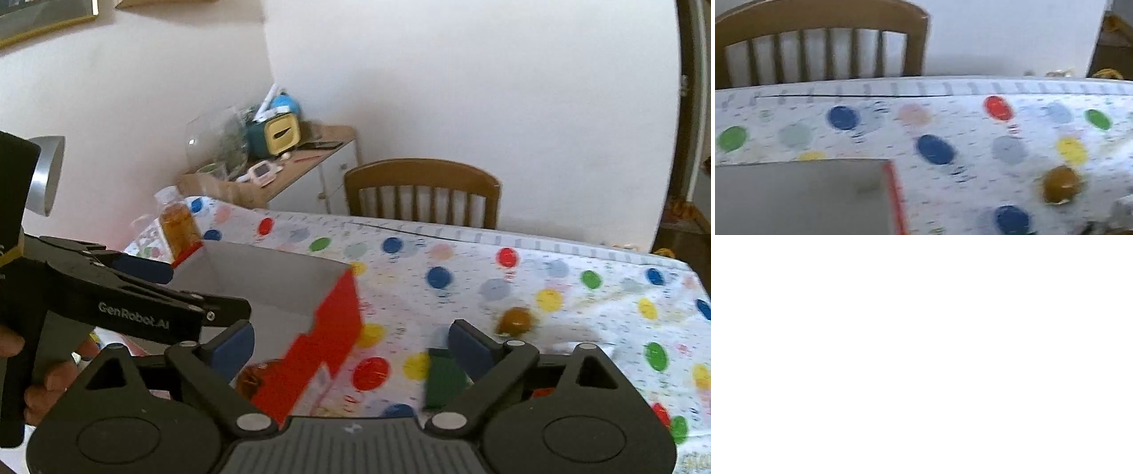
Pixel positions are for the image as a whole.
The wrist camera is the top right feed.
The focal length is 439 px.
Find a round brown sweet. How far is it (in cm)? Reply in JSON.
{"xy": [1062, 183], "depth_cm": 44.5}
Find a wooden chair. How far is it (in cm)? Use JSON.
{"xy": [817, 12], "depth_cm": 81.3}
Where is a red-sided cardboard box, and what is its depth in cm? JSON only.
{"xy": [722, 215], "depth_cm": 35.1}
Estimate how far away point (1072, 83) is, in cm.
64.6
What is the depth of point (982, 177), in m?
0.48
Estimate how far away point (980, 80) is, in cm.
63.1
